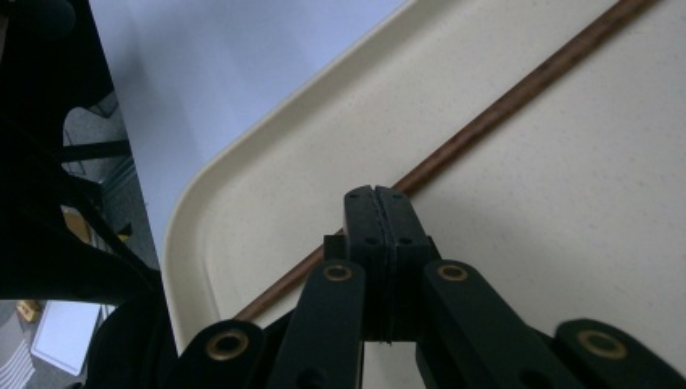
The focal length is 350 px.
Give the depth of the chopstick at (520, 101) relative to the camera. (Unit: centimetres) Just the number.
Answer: 10.7
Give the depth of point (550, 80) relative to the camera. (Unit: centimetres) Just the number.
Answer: 10.5
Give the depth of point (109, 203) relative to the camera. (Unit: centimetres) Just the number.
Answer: 112.6
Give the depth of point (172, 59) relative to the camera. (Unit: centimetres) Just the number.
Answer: 19.6
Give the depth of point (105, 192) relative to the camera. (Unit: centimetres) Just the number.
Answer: 115.2
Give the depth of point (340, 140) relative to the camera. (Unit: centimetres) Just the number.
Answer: 13.1
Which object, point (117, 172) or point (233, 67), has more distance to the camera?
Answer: point (117, 172)
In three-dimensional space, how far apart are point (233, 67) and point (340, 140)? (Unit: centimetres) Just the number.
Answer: 7.8
